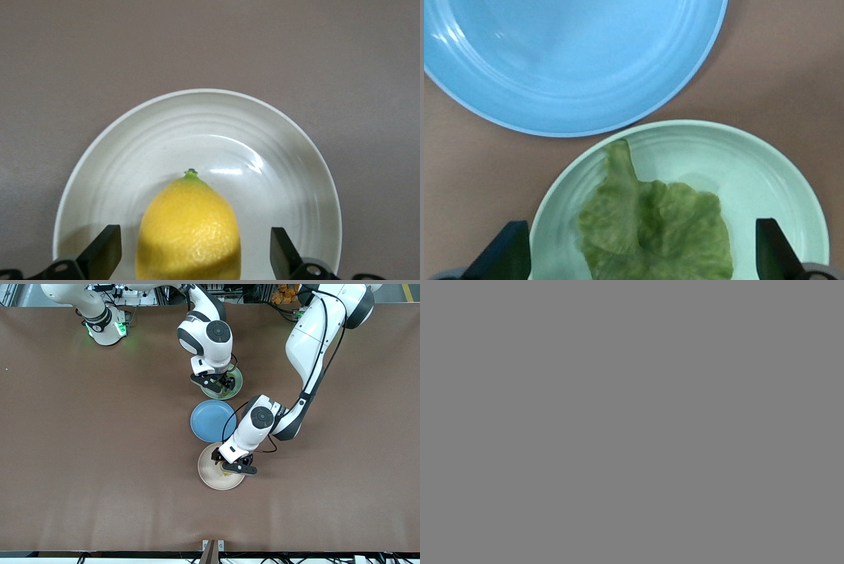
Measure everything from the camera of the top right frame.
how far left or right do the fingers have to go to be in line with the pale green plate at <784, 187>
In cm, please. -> right 8.9 centimetres
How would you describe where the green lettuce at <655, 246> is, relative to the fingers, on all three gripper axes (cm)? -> right 0.3 centimetres, down 6.1 centimetres and forward 9.0 centimetres
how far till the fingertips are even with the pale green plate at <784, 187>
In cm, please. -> about 8.9 centimetres
